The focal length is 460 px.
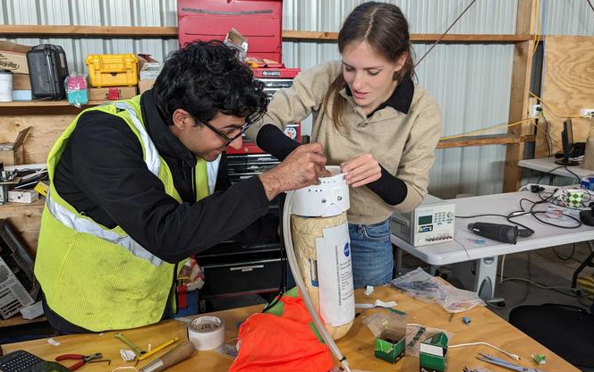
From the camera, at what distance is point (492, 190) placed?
13.0 ft

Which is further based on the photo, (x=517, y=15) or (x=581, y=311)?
(x=517, y=15)

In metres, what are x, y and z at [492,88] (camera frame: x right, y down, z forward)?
(1.61, -0.80, 3.77)

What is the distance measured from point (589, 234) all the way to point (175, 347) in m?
1.85

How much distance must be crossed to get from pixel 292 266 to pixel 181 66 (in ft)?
1.66

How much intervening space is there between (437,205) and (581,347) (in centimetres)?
70

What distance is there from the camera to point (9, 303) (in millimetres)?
2488

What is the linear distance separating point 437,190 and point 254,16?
6.85 ft

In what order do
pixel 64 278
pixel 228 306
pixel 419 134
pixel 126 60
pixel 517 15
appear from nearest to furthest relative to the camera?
pixel 64 278, pixel 419 134, pixel 126 60, pixel 228 306, pixel 517 15

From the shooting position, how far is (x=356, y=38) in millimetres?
1248

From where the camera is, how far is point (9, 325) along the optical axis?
2549mm

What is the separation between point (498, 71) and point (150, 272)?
350 centimetres

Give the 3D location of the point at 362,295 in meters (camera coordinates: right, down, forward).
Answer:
(0.19, 0.32, 1.32)

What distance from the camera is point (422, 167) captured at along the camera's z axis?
1.40 m

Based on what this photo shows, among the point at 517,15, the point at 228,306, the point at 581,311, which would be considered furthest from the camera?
the point at 517,15

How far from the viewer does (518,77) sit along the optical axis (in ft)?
12.3

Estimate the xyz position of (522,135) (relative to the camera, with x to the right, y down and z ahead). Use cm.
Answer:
(186, -42, 377)

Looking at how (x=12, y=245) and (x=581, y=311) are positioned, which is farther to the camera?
(x=12, y=245)

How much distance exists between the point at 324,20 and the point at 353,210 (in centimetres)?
211

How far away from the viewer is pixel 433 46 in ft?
11.3

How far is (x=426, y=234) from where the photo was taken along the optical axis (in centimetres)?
191

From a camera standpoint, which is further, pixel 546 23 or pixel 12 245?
pixel 546 23

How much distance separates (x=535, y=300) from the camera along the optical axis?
2999mm
